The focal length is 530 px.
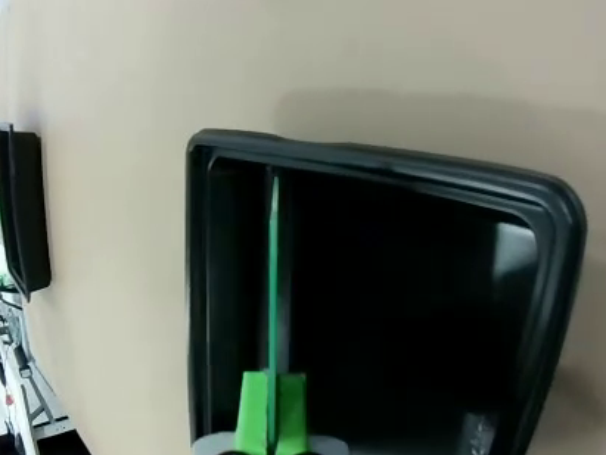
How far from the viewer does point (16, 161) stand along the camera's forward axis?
1.529ft

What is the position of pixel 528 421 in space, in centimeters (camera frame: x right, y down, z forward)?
(4.8, 4.0, 9.9)

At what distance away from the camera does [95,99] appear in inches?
13.77

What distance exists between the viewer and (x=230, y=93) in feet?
0.723

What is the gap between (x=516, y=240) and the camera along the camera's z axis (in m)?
0.127

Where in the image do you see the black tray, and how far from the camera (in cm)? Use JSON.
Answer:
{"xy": [537, 209], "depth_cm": 9.5}

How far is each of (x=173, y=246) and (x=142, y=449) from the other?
0.642ft

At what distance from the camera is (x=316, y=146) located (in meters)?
0.135

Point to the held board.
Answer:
[274, 262]

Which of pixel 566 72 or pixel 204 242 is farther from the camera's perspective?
pixel 204 242

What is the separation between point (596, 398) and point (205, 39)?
21.0cm

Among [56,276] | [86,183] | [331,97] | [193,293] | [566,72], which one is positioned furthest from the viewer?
[56,276]

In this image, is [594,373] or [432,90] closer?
[594,373]

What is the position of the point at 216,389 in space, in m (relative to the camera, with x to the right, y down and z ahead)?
(-0.036, 0.067, 0.209)

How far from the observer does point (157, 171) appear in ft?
0.930

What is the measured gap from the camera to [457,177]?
0.351ft

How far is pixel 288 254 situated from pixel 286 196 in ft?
0.071

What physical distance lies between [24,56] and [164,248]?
398mm

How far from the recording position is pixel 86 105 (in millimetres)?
365
